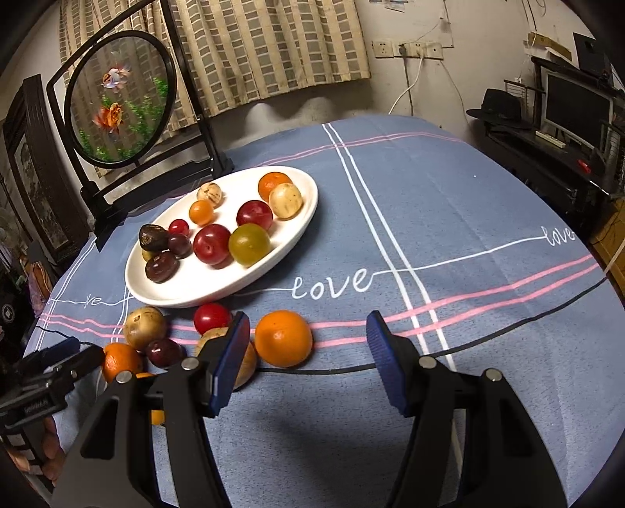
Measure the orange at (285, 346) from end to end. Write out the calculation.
Physical size ≈ 3.6 cm
Opposite edges: (273, 311), (292, 366)
Size in pixels = √((292 - 273)² + (366 - 311)²) = 58 px
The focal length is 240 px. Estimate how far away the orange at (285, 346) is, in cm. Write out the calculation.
Distance = focal length · physical size / size in pixels = 240 · 3.6 / 58 = 14.9 cm
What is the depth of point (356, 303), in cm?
17.1
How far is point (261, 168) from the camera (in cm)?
34.0
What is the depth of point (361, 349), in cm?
14.4
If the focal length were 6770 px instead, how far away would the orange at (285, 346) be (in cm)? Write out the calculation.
Distance = focal length · physical size / size in pixels = 6770 · 3.6 / 58 = 420.2 cm
